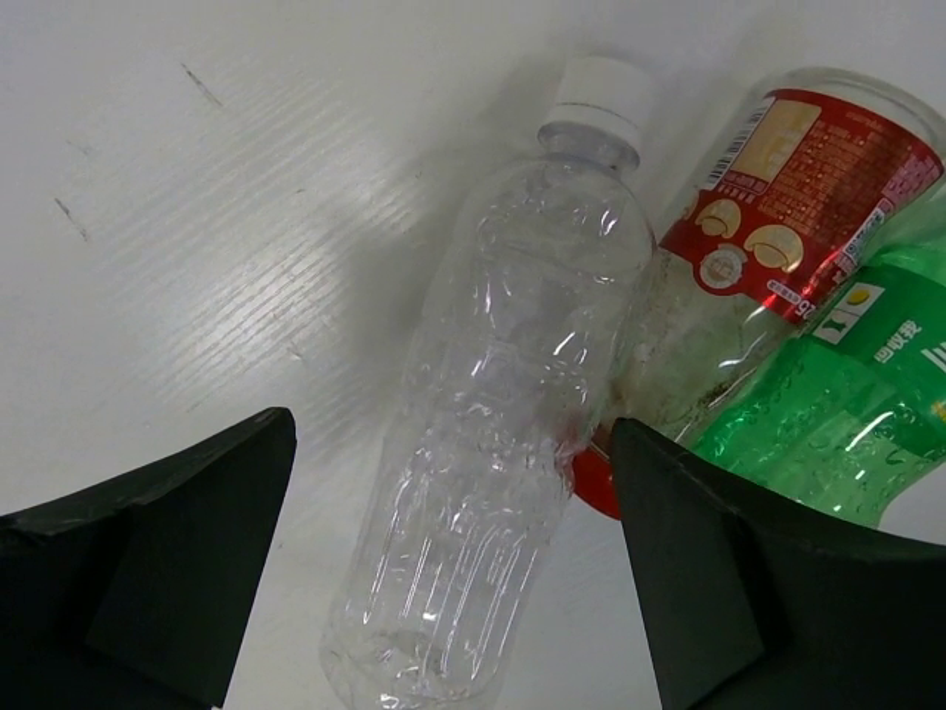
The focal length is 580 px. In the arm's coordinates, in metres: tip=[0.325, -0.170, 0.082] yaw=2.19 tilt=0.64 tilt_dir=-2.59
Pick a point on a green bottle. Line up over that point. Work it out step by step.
Green bottle: pixel (829, 414)
Where the gripper would land: (448, 362)
Gap right in the image ≈ 0.118 m
Gap up in the image ≈ -0.007 m
Image right, in the arm's axes = (cos(yaw), sin(yaw)) = (cos(2.19), sin(2.19)) = (-0.580, 0.814)
Image up, in the arm's axes = (-sin(yaw), cos(yaw)) = (-0.814, -0.580)
Move = gap right × image right + gap up × image up = 0.118 × (-0.580, 0.814) + (-0.007) × (-0.814, -0.580) = (-0.063, 0.100) m
Target = tip + move = (0.325, -0.170) + (-0.063, 0.100) = (0.262, -0.070) m
Distance to move = √((-0.063)² + 0.100²) = 0.118 m
Lined up before the move (within 0.02 m)? 0.118 ≥ 0.02, so no
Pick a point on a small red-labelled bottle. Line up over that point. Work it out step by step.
Small red-labelled bottle: pixel (767, 191)
Where the gripper would land: (448, 362)
Gap right in the image ≈ 0.090 m
Gap up in the image ≈ 0.060 m
Image right, in the arm's axes = (cos(yaw), sin(yaw)) = (cos(2.19), sin(2.19)) = (-0.580, 0.814)
Image up, in the arm's axes = (-sin(yaw), cos(yaw)) = (-0.814, -0.580)
Move = gap right × image right + gap up × image up = 0.090 × (-0.580, 0.814) + 0.060 × (-0.814, -0.580) = (-0.101, 0.038) m
Target = tip + move = (0.325, -0.170) + (-0.101, 0.038) = (0.224, -0.132) m
Distance to move = √((-0.101)² + 0.038²) = 0.108 m
Lined up before the move (within 0.02 m)? 0.108 ≥ 0.02, so no
